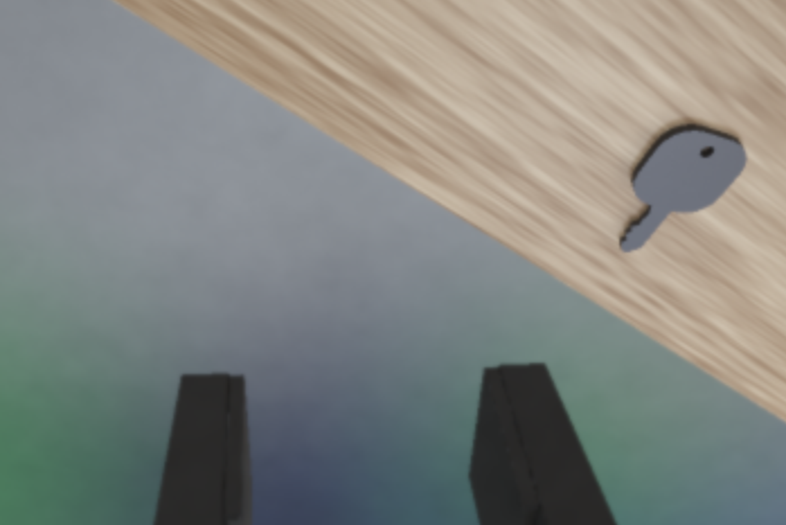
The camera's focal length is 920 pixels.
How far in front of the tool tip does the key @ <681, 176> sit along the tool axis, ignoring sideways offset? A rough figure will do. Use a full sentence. The axial distance from the jaws to the key @ <681, 176> is 141 millimetres.
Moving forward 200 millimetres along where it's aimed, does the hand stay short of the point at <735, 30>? no
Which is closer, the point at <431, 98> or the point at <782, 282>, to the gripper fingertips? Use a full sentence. Of the point at <431, 98> and the point at <782, 282>, the fingers are closer to the point at <431, 98>.
